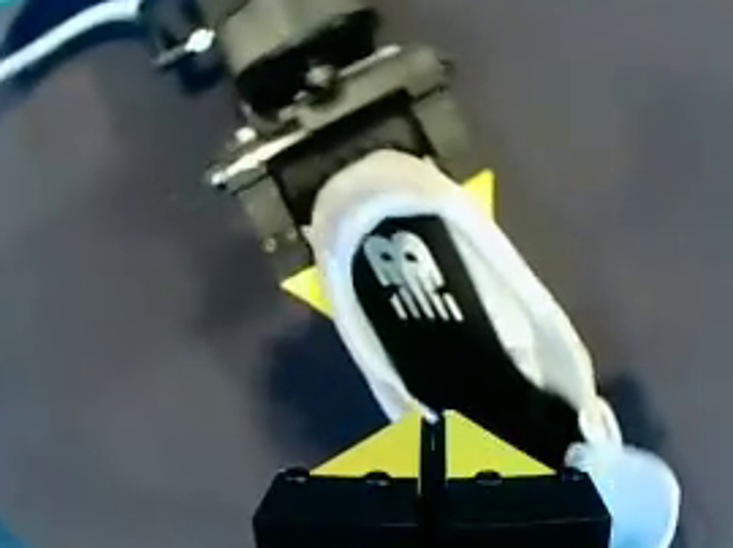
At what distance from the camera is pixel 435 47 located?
0.320 metres

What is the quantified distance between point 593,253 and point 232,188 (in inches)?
8.48

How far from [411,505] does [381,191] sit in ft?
0.462

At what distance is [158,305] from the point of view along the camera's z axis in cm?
33.4

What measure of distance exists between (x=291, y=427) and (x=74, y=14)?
11.80 inches

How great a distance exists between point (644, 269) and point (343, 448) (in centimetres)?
22.0

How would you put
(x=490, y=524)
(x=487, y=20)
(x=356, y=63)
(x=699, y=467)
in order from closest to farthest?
1. (x=490, y=524)
2. (x=356, y=63)
3. (x=487, y=20)
4. (x=699, y=467)

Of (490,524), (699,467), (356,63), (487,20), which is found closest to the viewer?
(490,524)

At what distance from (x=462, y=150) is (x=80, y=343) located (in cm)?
26.5

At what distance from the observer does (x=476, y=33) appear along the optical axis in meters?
0.319

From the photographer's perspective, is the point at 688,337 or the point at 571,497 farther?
the point at 688,337

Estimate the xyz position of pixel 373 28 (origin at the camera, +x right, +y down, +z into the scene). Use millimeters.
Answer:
(1, -105, 230)

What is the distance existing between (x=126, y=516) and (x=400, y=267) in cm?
26.1

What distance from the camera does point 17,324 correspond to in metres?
0.335

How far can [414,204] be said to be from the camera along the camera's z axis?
21.4 centimetres

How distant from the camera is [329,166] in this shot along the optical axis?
0.976 ft

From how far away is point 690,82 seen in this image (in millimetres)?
322

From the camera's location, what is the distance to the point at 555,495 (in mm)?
88

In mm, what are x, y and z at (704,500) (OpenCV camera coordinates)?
(245, 180, 352)

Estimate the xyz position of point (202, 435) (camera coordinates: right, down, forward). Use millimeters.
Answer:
(-104, 103, 342)

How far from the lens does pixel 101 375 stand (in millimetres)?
338

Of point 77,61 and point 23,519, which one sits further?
point 23,519

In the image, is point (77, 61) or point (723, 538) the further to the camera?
point (723, 538)
